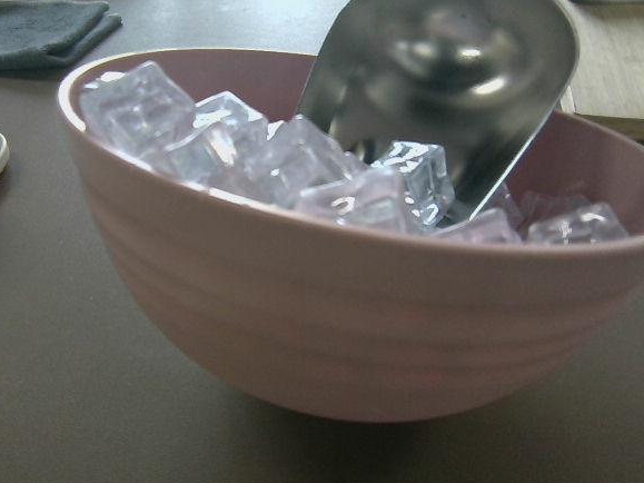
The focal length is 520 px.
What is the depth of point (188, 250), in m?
0.114
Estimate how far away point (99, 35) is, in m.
0.478
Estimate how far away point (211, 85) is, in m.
0.225
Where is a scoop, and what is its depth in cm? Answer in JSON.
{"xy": [462, 65], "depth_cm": 21.2}
